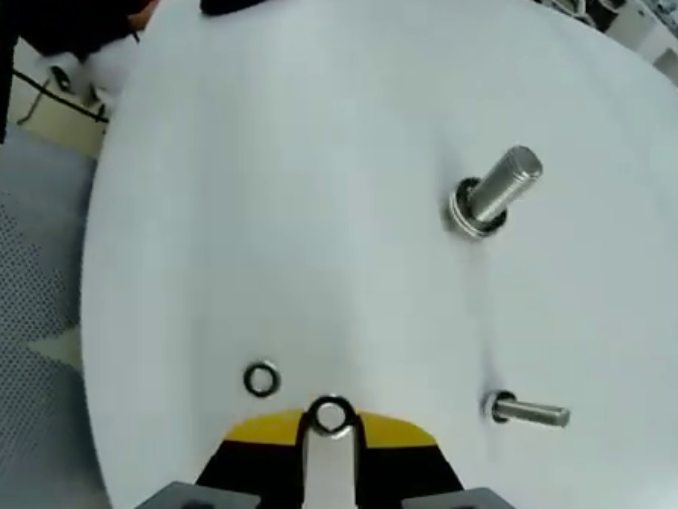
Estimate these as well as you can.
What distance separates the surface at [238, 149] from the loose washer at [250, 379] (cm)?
13.7 cm
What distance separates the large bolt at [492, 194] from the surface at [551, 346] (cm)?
10.3 cm
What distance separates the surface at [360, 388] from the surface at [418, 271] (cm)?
6.8 cm
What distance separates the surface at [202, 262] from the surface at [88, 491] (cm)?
17.8 cm
